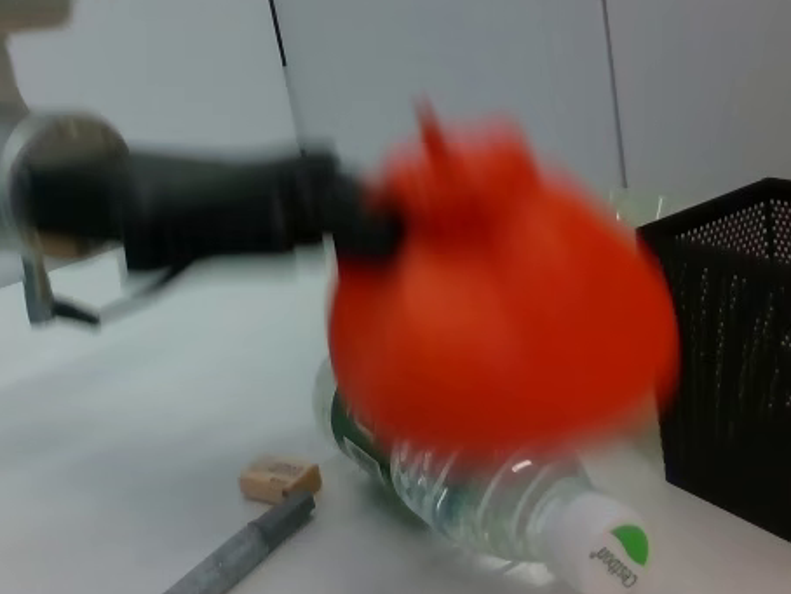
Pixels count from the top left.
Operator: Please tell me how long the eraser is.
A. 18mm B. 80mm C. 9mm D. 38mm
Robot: D. 38mm
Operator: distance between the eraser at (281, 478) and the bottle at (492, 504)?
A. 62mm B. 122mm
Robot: B. 122mm
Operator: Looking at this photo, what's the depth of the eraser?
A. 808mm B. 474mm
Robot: B. 474mm
